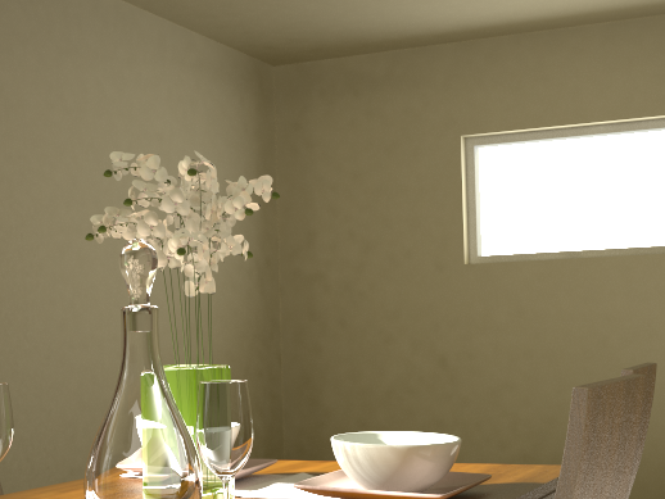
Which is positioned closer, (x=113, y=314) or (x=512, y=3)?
(x=113, y=314)

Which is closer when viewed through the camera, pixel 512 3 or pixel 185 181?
pixel 185 181

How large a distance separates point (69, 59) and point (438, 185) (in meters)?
2.60

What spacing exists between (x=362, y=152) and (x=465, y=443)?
2.08 metres

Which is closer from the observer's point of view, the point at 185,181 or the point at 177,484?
the point at 177,484

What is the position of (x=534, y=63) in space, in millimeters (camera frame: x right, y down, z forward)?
(1292, -1186, 7296)

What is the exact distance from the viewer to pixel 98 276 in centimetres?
613

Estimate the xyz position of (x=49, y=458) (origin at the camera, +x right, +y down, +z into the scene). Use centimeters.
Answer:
(-141, 104, 568)

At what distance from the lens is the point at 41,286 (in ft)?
18.8

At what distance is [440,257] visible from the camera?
749 cm

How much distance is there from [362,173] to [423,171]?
17.2 inches

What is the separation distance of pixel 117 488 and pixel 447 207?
6.15m

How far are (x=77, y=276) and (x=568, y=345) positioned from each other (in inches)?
120

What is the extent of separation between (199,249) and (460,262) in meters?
5.74

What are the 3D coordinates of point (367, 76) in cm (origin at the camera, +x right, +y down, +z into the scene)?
(24, -117, 779)

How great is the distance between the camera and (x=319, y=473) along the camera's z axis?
241cm

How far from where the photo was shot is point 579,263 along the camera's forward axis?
7.09 m

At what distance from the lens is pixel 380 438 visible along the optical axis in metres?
2.12

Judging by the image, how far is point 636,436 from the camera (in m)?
1.57

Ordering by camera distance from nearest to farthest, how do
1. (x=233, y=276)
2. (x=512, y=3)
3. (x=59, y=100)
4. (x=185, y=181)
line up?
1. (x=185, y=181)
2. (x=59, y=100)
3. (x=512, y=3)
4. (x=233, y=276)

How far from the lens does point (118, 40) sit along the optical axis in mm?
6452

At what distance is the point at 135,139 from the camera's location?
6.53 m

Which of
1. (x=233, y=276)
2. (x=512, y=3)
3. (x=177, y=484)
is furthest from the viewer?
(x=233, y=276)
